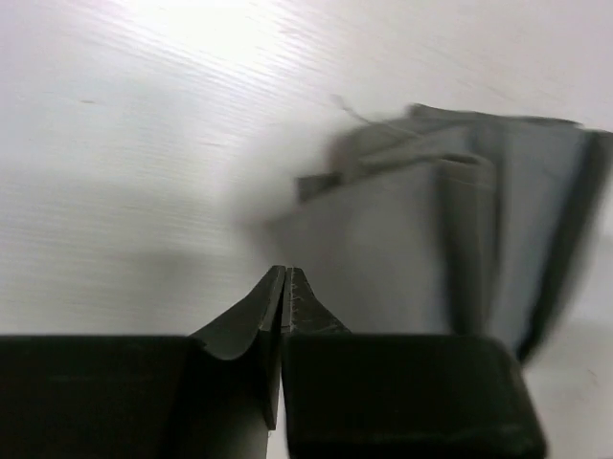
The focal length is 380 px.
**Question:** From the camera's point of view, is pixel column 581, row 60 or pixel column 561, row 159 farther away?
(A) pixel column 581, row 60 (B) pixel column 561, row 159
**Answer:** (A)

**Question:** Report the depth value at pixel column 497, row 143.
(A) 90.5 centimeters (B) 12.4 centimeters (C) 24.0 centimeters (D) 46.6 centimeters
**Answer:** (C)

**Question:** Depth of pixel column 488, row 229 from the viewer?
(A) 15.8 centimeters (B) 6.3 centimeters (C) 10.0 centimeters (D) 24.9 centimeters
**Answer:** (D)

**Question:** Which one is farther, camera-wise: pixel column 174, row 280 or pixel column 16, row 22?
(A) pixel column 174, row 280 (B) pixel column 16, row 22
**Answer:** (A)

